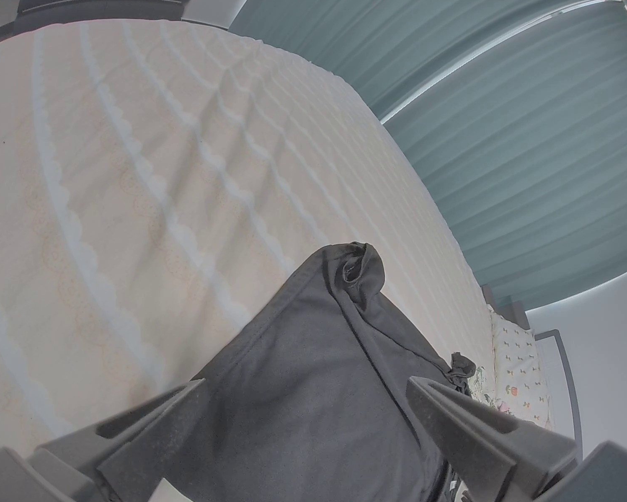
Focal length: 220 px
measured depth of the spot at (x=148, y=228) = 0.14 m
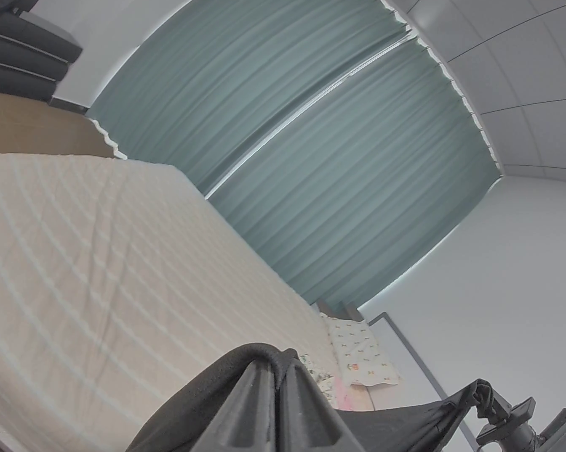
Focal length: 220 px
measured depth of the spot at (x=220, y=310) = 0.73 m
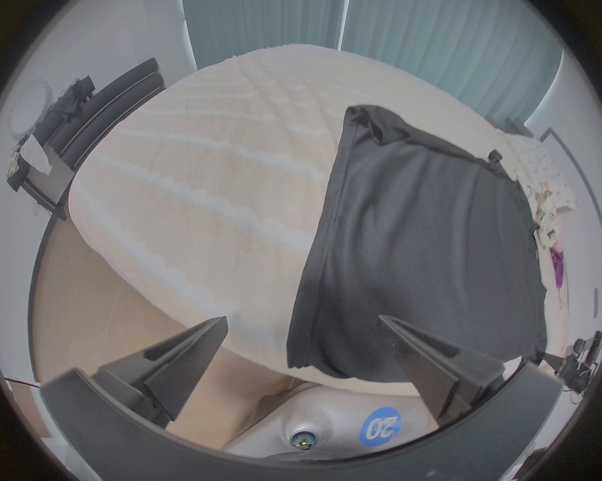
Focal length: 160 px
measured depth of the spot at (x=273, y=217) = 0.14 m
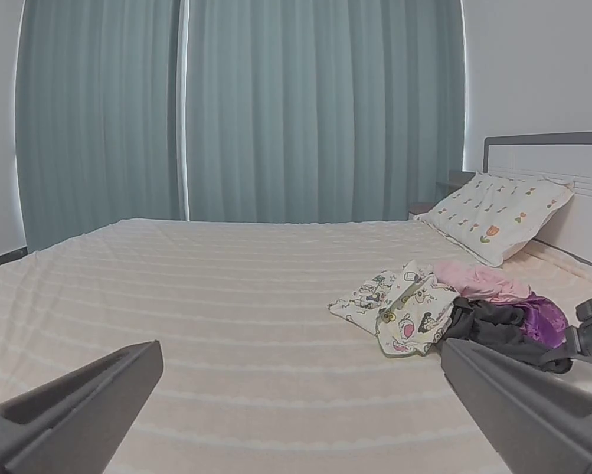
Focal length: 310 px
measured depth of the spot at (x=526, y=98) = 1.06 m
